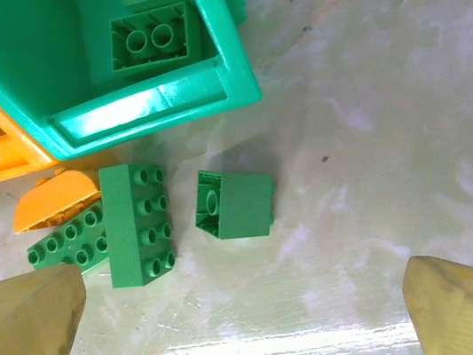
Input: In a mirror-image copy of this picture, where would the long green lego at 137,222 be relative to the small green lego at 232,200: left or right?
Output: Right.
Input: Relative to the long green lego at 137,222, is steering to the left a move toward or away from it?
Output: Toward.
